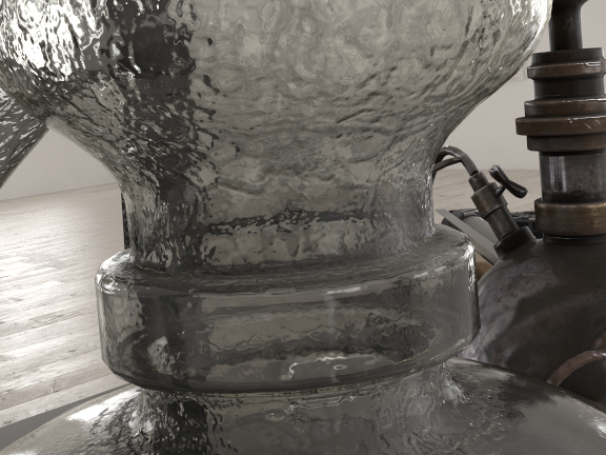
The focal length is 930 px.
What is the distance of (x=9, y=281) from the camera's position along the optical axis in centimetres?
619

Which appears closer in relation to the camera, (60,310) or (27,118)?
(27,118)

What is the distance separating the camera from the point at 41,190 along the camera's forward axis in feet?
39.9

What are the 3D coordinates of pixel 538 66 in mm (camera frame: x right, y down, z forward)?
(103, -70, 406)

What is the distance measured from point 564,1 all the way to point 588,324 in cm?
14

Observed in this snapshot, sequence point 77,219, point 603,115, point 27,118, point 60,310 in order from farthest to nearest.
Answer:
point 77,219, point 60,310, point 603,115, point 27,118

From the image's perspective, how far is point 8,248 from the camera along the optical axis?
7671 mm

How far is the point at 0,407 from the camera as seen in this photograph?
12.0 feet

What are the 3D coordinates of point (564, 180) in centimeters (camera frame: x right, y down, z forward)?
(11, -2, 41)

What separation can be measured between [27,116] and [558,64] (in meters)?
0.27

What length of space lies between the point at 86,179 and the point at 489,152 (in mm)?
5470

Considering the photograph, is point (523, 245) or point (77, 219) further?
point (77, 219)

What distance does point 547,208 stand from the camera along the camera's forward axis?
41 centimetres

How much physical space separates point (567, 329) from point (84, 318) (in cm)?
479

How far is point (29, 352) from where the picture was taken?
4.40 metres

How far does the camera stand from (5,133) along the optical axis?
0.19m

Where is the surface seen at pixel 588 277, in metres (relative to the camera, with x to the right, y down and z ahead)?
(0.12, 0.02, 0.39)

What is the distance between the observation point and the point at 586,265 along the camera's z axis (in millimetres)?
398

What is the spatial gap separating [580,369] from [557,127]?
10 centimetres

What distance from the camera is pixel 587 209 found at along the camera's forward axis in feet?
1.33

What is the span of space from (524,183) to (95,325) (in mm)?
5517

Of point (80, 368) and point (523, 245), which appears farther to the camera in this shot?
point (80, 368)

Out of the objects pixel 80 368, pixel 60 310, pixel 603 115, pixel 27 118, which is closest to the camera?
pixel 27 118
